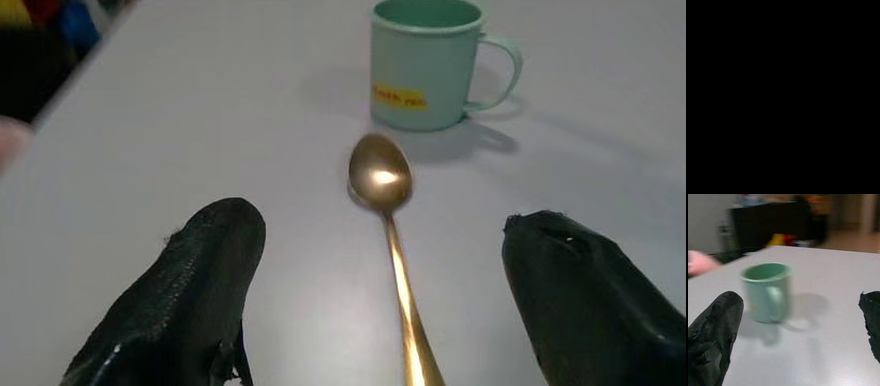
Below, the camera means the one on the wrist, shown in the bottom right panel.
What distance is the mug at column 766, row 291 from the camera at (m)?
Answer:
0.27 m, roughly.
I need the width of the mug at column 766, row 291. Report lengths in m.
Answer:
Just about 0.07 m.
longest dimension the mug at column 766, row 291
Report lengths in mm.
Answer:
Maybe 106 mm.
